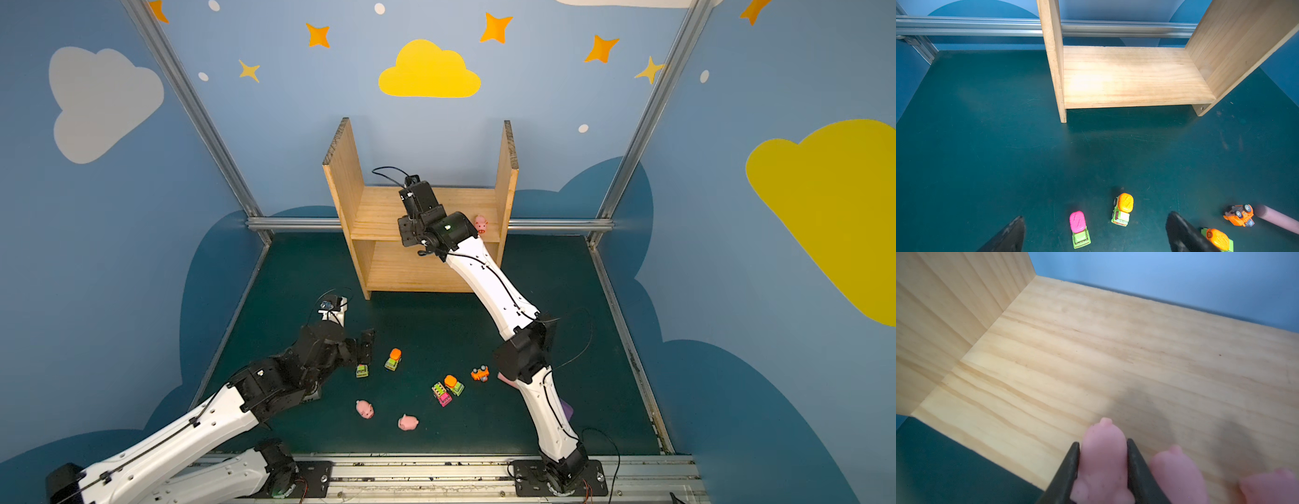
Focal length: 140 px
Q: Is the orange vehicle at 1239,214 right of the gripper or left of it?
A: Right.
